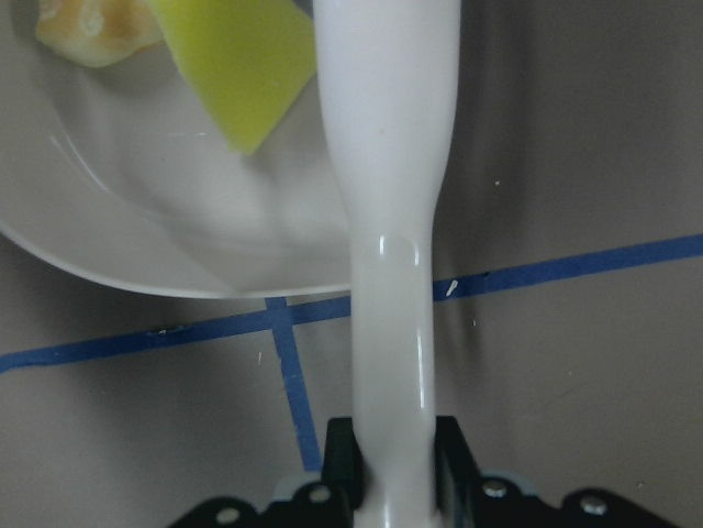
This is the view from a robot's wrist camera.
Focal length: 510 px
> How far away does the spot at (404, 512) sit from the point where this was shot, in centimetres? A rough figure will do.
About 13 cm
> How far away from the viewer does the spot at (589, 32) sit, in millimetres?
About 208 mm
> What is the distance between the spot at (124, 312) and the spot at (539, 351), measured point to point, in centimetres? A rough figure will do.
About 20 cm
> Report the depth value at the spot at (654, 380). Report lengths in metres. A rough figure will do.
About 0.24 m
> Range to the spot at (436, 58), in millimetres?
About 137 mm
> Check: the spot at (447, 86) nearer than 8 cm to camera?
No
